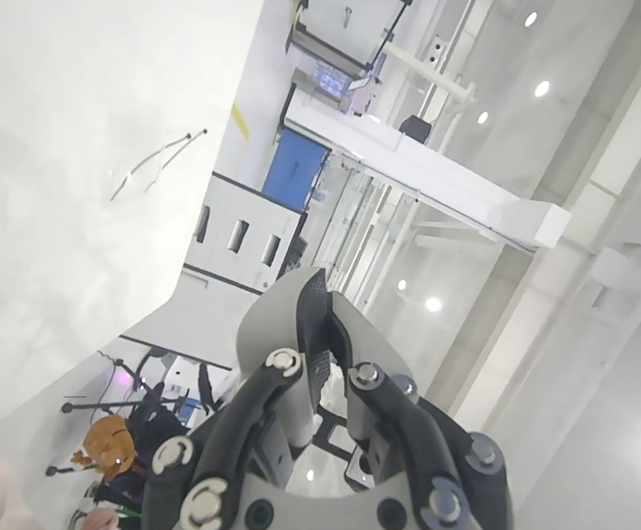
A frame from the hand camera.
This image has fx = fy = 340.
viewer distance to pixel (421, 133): 4.1 m.
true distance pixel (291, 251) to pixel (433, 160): 3.3 m.
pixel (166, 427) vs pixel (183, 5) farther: Pixel (166, 427).
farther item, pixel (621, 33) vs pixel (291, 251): Pixel (621, 33).
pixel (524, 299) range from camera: 3.6 m.
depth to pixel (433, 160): 3.9 m.
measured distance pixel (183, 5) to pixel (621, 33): 5.4 m.
